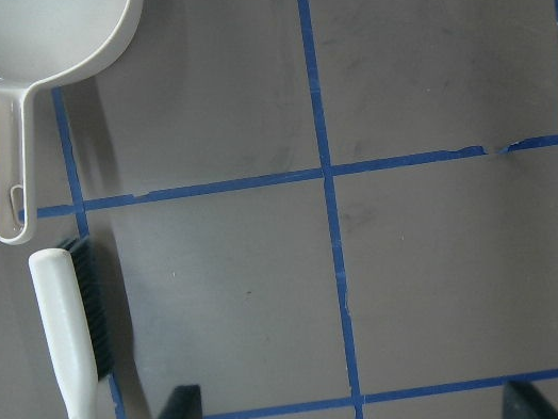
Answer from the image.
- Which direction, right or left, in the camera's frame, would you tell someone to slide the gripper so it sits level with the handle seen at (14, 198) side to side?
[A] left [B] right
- A
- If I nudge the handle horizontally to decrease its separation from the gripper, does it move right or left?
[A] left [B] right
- B
